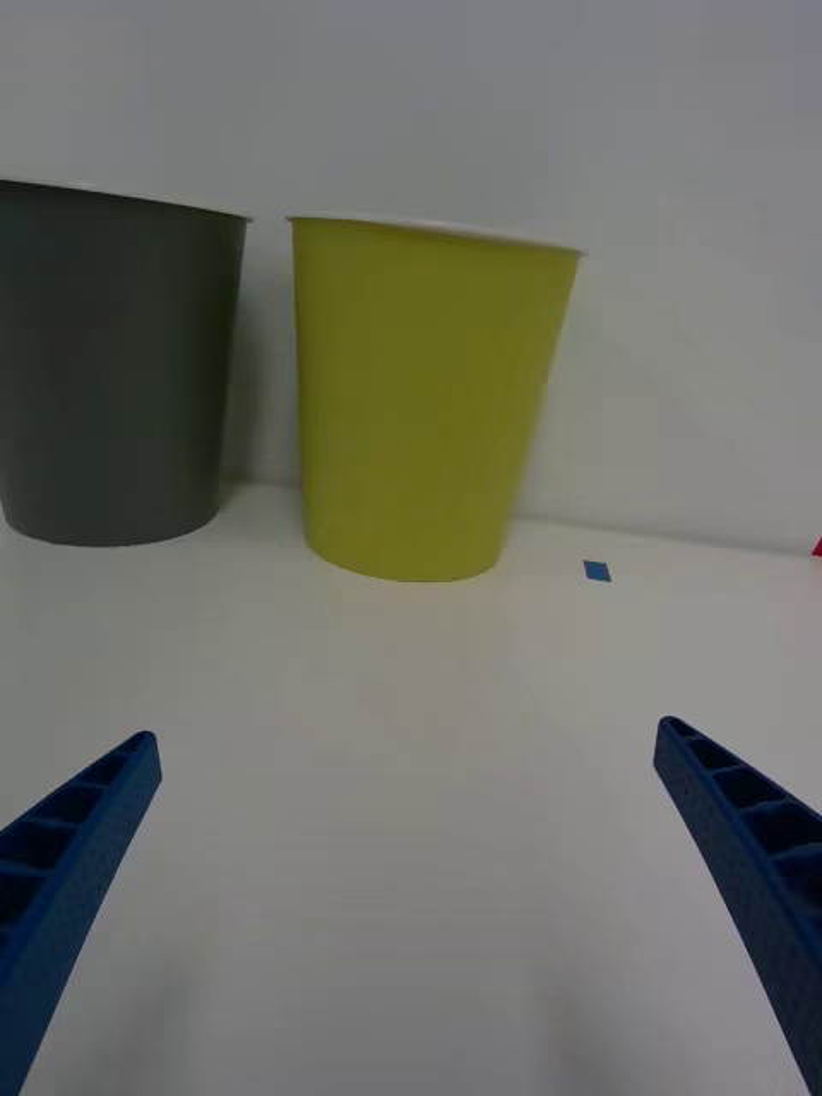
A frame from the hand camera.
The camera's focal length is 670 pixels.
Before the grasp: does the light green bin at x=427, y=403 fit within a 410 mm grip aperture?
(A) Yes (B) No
(A)
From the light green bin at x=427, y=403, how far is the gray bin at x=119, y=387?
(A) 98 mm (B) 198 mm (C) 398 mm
(B)
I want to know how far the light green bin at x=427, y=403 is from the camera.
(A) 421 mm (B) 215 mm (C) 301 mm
(A)
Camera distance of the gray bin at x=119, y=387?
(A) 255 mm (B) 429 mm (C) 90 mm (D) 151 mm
(B)
